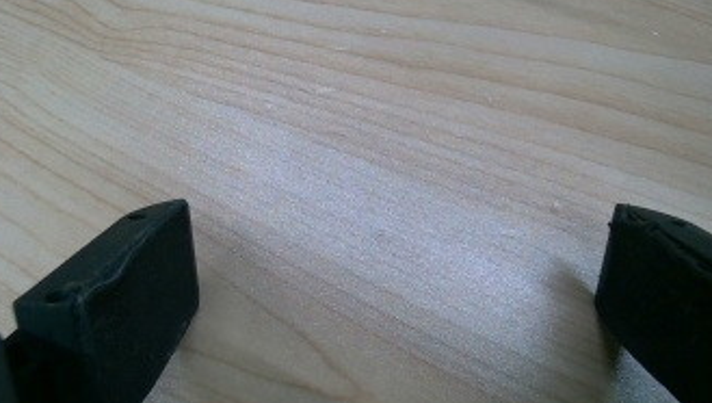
<question>What's the z-distance of point column 146, row 330 from the camera?
1) 118 millimeters 2) 70 millimeters</question>
<answer>2</answer>
<question>What's the z-distance of point column 511, row 70 from the camera?
1) 128 millimeters 2) 63 millimeters</question>
<answer>1</answer>
<question>What's the z-distance of point column 706, row 219 from the camera?
1) 28 millimeters 2) 107 millimeters 3) 55 millimeters</question>
<answer>2</answer>
<question>What's the z-distance of point column 139, row 113 from the camera?
1) 196 millimeters 2) 122 millimeters</question>
<answer>2</answer>
<question>What's the z-distance of point column 87, row 386 from the camera?
1) 58 millimeters 2) 23 millimeters 3) 37 millimeters</question>
<answer>1</answer>
<question>What's the z-distance of point column 301, row 384 from the camera?
1) 189 millimeters 2) 44 millimeters 3) 91 millimeters</question>
<answer>3</answer>
<question>Guess how far point column 568, row 135 is from the lens.
1) 72 millimeters 2) 118 millimeters</question>
<answer>2</answer>
<question>Report the point-to-point distance between point column 301, row 384 and point column 511, row 70.
1) 207 millimeters 2) 96 millimeters 3) 44 millimeters</question>
<answer>2</answer>
